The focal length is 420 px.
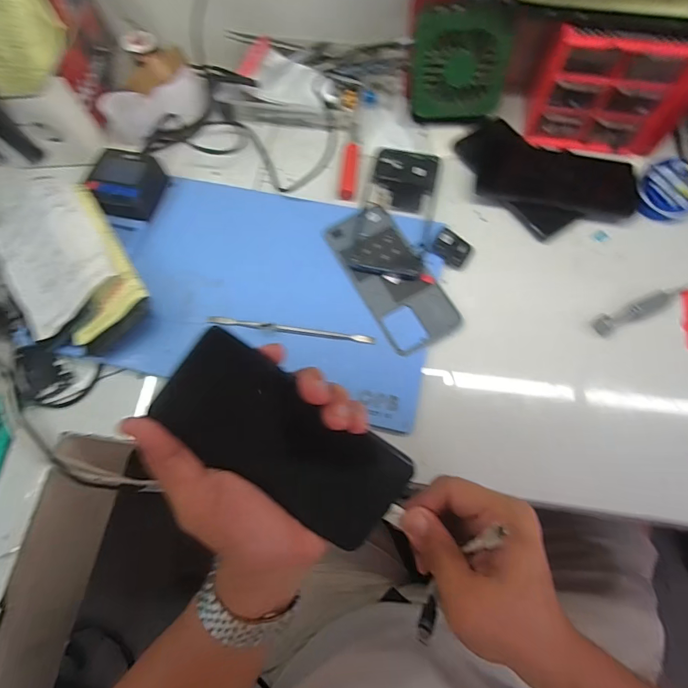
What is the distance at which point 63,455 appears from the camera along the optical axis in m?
0.381

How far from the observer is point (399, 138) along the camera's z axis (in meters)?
0.479

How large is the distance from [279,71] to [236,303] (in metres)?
0.293

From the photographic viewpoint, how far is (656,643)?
1.499 ft

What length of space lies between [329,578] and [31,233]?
1.612ft

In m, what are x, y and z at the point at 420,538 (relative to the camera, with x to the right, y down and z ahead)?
(0.050, 0.126, 0.274)

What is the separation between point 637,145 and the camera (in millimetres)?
438

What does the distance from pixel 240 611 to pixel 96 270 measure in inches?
11.78

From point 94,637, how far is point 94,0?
3.937 feet

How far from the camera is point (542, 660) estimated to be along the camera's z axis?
24.0 cm

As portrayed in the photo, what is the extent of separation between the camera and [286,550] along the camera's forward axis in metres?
0.253

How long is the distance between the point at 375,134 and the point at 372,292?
0.211 m

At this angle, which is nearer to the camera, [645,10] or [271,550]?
[271,550]

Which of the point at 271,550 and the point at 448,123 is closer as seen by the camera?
the point at 271,550

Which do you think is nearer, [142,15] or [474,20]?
[474,20]

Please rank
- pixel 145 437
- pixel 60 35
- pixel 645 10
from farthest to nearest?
1. pixel 60 35
2. pixel 645 10
3. pixel 145 437

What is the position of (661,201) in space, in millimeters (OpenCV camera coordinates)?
(327, -147, 412)

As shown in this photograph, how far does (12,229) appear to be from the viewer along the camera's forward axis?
0.415 meters

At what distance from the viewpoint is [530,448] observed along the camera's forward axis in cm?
70.1

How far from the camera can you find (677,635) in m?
0.927

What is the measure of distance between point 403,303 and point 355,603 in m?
0.365

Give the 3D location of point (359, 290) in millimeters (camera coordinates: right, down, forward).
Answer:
(16, -54, 407)

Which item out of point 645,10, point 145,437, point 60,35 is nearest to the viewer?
point 145,437
